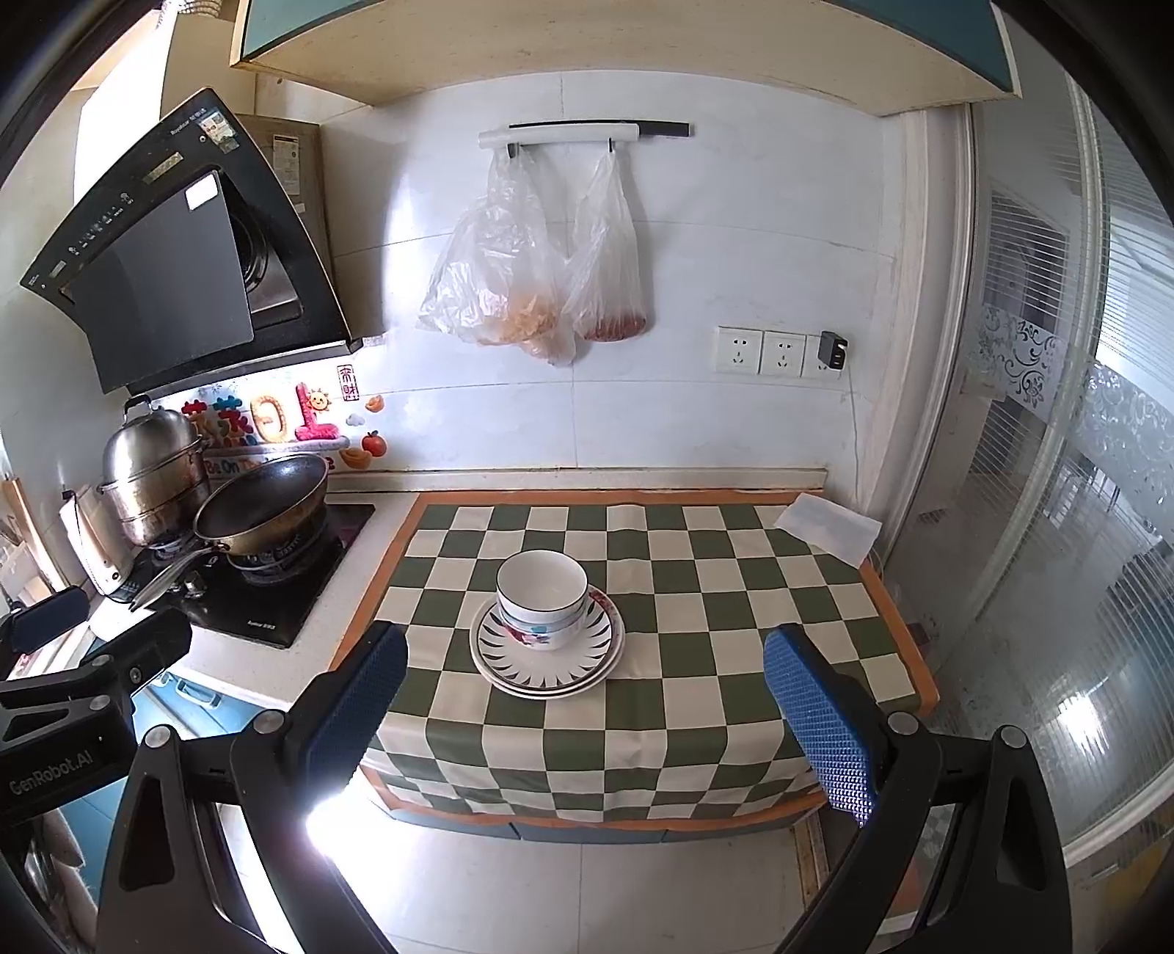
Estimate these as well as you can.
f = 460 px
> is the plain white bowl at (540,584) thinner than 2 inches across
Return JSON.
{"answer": false}
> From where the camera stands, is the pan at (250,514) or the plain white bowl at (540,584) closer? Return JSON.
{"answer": "plain white bowl"}
